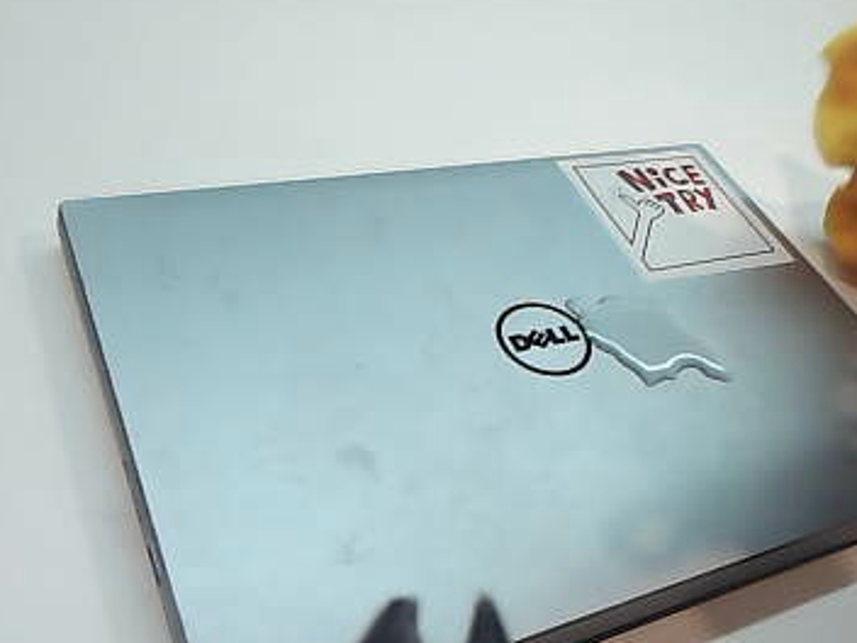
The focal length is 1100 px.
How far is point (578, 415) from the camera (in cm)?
42.0
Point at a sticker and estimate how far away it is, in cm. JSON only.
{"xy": [668, 203], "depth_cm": 54.6}
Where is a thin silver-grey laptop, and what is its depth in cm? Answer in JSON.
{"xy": [561, 390], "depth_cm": 42.7}
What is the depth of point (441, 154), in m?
0.560
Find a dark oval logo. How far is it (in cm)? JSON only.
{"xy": [544, 337], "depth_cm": 44.7}
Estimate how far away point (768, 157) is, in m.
0.649
